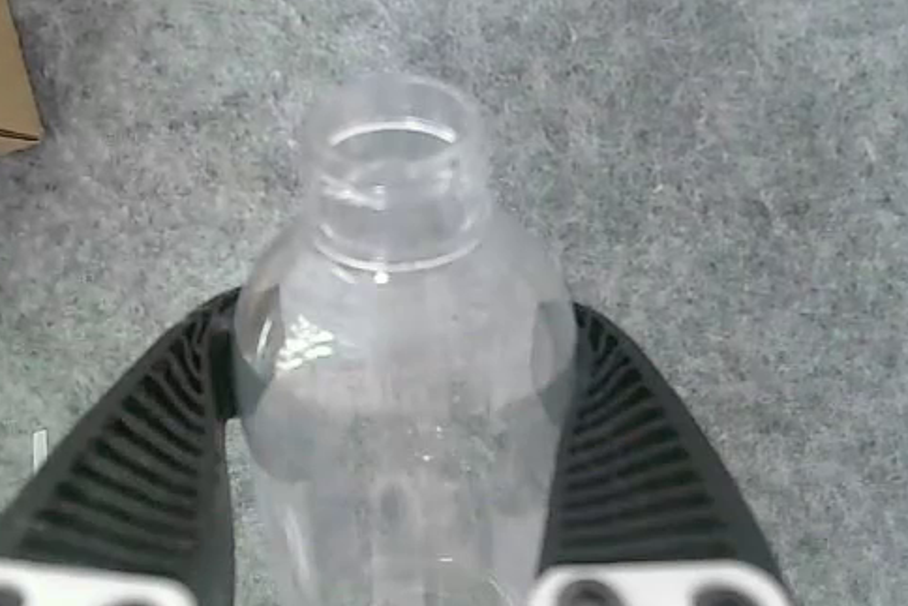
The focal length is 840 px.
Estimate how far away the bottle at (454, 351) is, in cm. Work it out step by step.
Actual size ≈ 4.7 cm
Opposite edges: (237, 351), (573, 351)
Apparent size = 573 - 237 = 336 px
Depth = focal length · actual size / apparent size = 840 · 4.7 / 336 = 11.8 cm
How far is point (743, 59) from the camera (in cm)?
21.8
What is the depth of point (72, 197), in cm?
21.6
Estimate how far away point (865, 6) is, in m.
0.218
